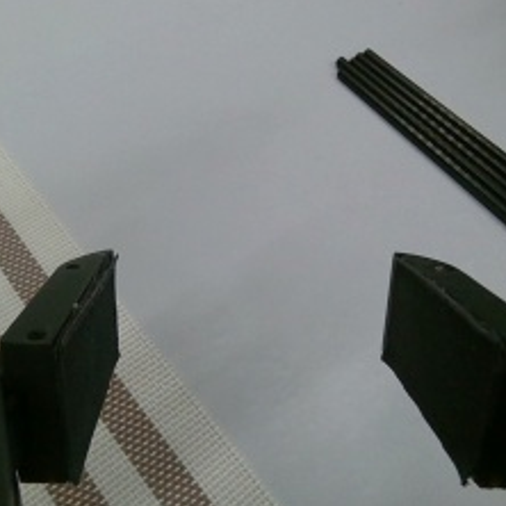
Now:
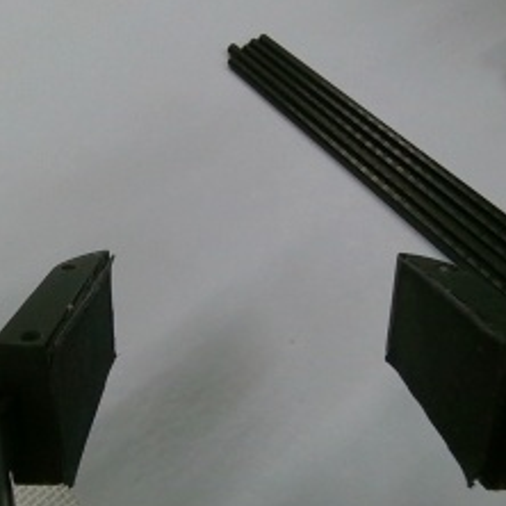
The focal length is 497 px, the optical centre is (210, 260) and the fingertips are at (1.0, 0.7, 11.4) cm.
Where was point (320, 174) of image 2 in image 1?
[416, 171]
